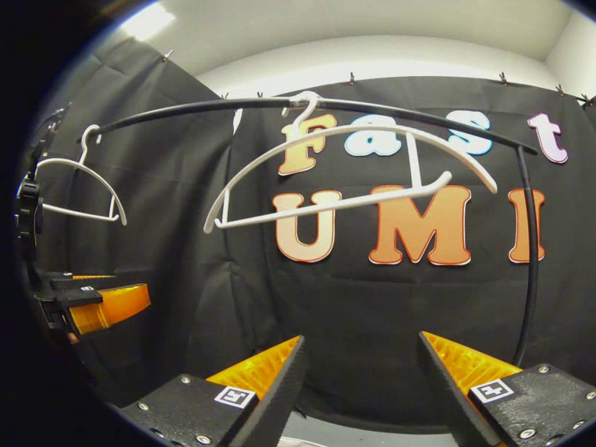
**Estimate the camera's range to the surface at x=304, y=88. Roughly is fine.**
It's 113 centimeters away.

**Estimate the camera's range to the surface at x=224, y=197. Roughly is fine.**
It's about 36 centimeters away.

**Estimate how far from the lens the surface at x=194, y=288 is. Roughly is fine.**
99 centimeters.

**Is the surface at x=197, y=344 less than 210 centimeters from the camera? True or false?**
true

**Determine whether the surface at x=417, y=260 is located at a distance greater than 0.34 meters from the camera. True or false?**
true

